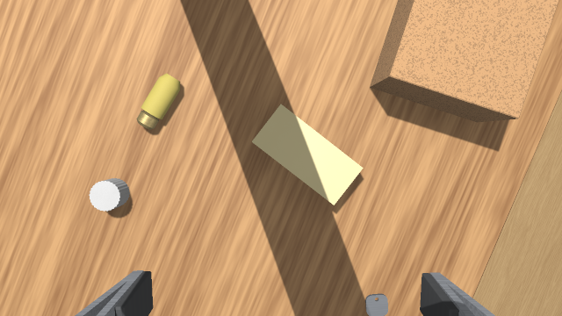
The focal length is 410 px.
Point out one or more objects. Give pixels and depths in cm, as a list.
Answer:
- box (464, 54): 33.2 cm
- block (307, 154): 37.4 cm
- key (377, 305): 41.0 cm
- plug (158, 101): 37.9 cm
- cap (109, 194): 37.8 cm

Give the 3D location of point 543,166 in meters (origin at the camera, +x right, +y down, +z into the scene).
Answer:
(0.711, 0.023, 1.112)

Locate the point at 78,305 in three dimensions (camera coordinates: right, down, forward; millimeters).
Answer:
(-201, 146, 408)

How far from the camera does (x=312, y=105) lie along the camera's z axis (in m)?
0.403

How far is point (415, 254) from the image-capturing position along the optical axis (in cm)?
41.1

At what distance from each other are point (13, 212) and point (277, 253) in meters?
0.262

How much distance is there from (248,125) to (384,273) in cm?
20.1

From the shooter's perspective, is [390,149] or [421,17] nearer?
[421,17]

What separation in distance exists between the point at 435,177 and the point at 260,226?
180mm

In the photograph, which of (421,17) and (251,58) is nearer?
(421,17)

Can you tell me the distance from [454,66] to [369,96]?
0.090 metres

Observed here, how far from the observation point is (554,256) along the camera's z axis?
1.124 m

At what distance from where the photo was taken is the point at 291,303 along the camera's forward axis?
0.412m

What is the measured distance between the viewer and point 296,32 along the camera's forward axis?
1.311 feet

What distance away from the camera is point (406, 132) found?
40.6 cm

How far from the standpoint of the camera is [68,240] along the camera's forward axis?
40.5 cm

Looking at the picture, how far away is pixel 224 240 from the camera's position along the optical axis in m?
0.407
